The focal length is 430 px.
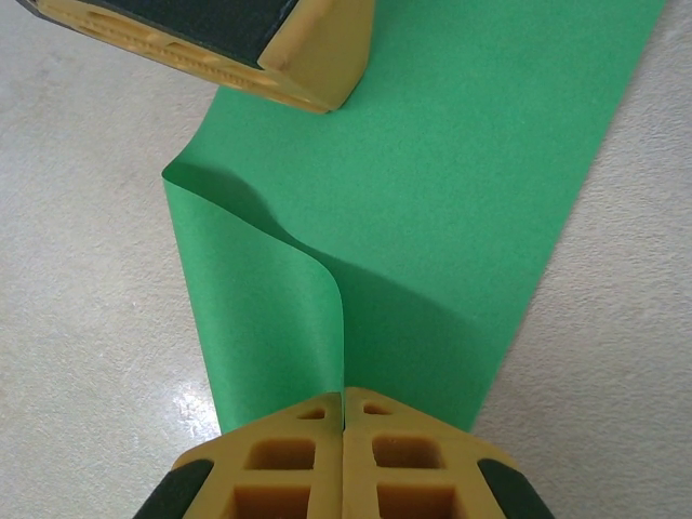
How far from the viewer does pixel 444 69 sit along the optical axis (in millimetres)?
101

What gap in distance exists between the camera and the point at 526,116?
9.3cm

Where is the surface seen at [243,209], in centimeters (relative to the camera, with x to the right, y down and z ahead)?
(-2.6, -1.3, 11.3)

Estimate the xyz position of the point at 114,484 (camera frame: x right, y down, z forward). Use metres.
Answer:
(-0.061, 0.061, 0.112)

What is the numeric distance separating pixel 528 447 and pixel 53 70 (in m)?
0.182

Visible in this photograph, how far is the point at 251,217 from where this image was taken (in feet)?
0.367

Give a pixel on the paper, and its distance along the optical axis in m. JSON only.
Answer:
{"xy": [454, 216], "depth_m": 0.095}

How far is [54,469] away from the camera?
0.389ft

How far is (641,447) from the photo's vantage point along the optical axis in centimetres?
7.9

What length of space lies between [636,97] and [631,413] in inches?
2.54

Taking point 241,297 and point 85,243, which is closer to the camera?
point 241,297

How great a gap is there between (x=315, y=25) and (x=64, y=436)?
12.6 centimetres

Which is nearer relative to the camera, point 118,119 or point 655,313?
point 655,313

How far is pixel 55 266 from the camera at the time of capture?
0.131 meters

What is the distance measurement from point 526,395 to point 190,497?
65 millimetres

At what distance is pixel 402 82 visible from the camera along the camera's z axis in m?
0.104

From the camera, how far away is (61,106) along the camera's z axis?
142 mm

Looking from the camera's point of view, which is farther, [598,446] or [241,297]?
[241,297]
